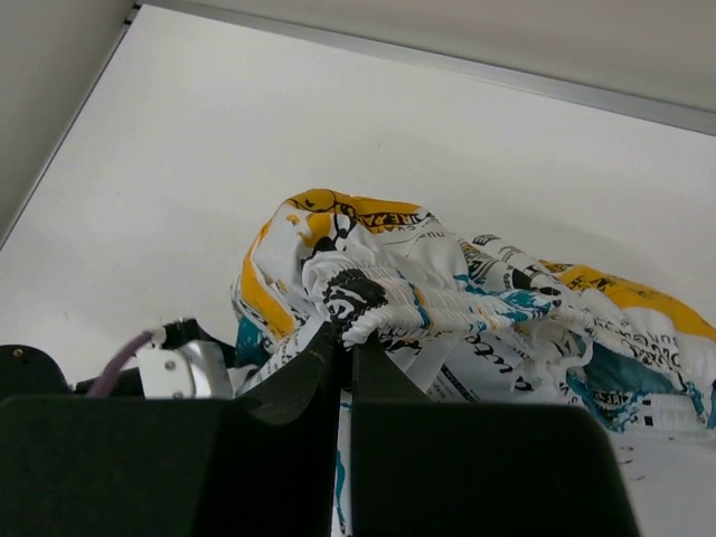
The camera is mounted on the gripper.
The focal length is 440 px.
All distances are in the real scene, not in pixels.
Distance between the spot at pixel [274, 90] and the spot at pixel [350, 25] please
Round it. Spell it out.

twelve centimetres

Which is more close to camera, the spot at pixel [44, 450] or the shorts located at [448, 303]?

the spot at pixel [44, 450]

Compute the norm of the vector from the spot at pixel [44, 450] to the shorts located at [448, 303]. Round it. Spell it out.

thirteen centimetres

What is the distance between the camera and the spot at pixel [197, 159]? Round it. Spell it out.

fifty-six centimetres

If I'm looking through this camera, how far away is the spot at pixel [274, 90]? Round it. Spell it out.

fifty-five centimetres

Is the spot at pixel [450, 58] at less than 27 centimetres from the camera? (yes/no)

no

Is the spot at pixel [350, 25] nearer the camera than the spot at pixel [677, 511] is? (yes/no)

no

